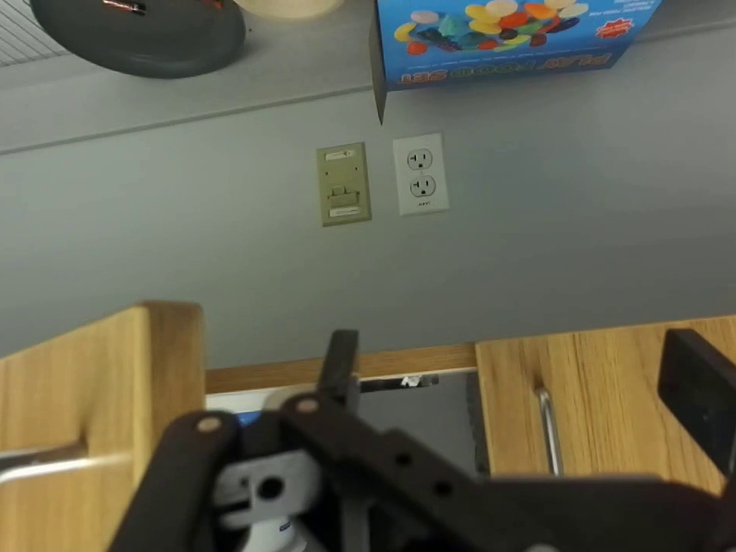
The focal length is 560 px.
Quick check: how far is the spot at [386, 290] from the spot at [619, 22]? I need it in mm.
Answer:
426
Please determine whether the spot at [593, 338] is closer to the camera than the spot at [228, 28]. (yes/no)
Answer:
yes
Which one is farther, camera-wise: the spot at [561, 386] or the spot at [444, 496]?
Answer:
spot at [561, 386]
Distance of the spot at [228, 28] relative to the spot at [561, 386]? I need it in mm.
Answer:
714
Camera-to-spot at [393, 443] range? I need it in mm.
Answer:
96
